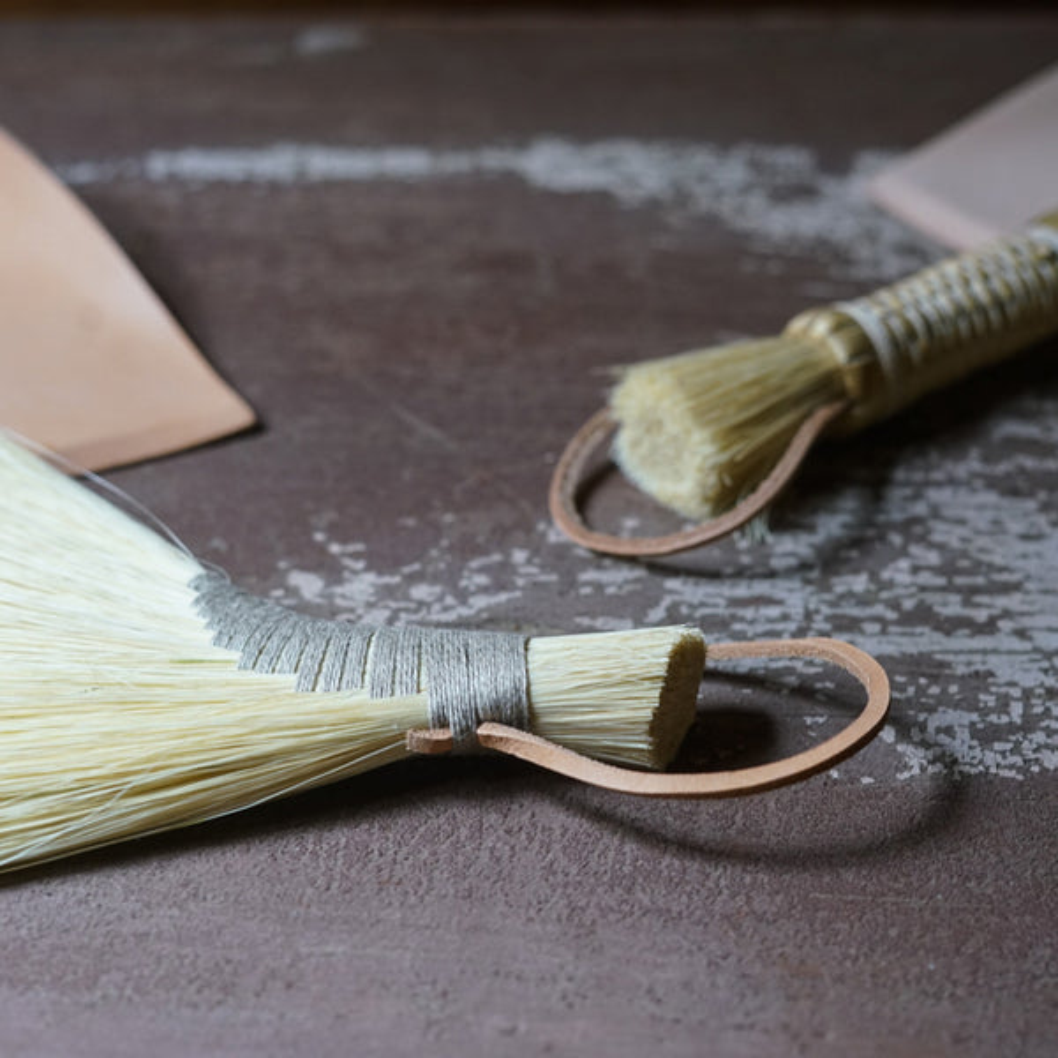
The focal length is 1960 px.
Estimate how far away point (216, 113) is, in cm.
61.1
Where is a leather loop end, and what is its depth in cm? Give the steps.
Position in the image: (683, 538)
Endpoints: (549, 506), (845, 411)
Size in the image = sqrt((845 - 549)**2 + (506 - 411)**2) = 311 px
Actual size ~ 7.2 cm
Distance from the camera = focal length * actual size / size in the image = 1960 * 7.2 / 311 = 45.4 cm
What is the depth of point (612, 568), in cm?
44.9
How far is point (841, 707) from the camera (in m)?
0.415
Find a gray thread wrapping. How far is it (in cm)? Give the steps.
Position in the image: (374, 656)
Endpoints: (198, 610), (526, 695)
Size in the image = sqrt((526 - 198)**2 + (695 - 610)**2) = 339 px
Actual size ~ 6.8 cm
Distance from the camera = focal length * actual size / size in the image = 1960 * 6.8 / 339 = 39.3 cm
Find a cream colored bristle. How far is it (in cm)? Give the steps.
Position in the image: (716, 418)
Endpoints: (621, 468), (834, 360)
Size in the image = sqrt((834 - 621)**2 + (468 - 360)**2) = 239 px
Actual size ~ 5.6 cm
Distance from the camera = focal length * actual size / size in the image = 1960 * 5.6 / 239 = 45.9 cm
